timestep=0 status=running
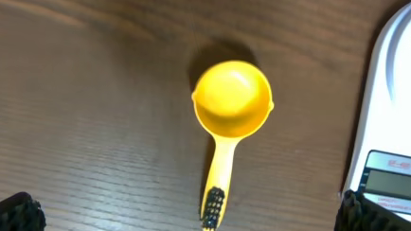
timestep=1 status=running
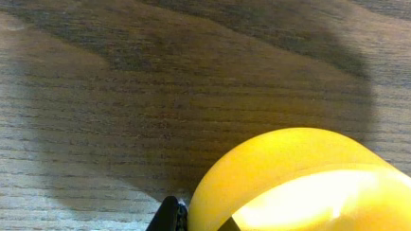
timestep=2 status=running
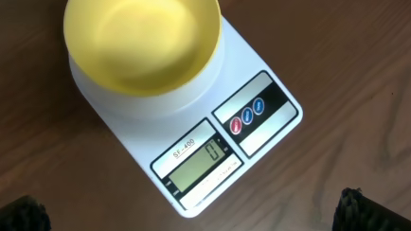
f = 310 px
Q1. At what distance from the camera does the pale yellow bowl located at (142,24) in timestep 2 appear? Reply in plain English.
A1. From the lens, the pale yellow bowl located at (142,24) in timestep 2 is about 271 mm away.

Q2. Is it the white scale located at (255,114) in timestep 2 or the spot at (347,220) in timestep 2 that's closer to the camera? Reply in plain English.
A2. Depth-wise, of the white scale located at (255,114) in timestep 2 and the spot at (347,220) in timestep 2, the nearer is the spot at (347,220) in timestep 2.

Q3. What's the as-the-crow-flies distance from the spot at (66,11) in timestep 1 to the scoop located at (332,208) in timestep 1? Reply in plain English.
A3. The direct distance between the spot at (66,11) in timestep 1 and the scoop located at (332,208) in timestep 1 works out to 102 mm.

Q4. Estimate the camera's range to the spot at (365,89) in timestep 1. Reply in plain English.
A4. The z-distance from the camera to the spot at (365,89) in timestep 1 is 96 mm.

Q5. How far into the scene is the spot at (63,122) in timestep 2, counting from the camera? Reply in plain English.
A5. Looking through the camera, the spot at (63,122) in timestep 2 is about 290 mm away.

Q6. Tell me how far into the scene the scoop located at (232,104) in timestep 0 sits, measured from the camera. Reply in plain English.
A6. Relative to the camera, the scoop located at (232,104) in timestep 0 sits at a depth of 279 mm.

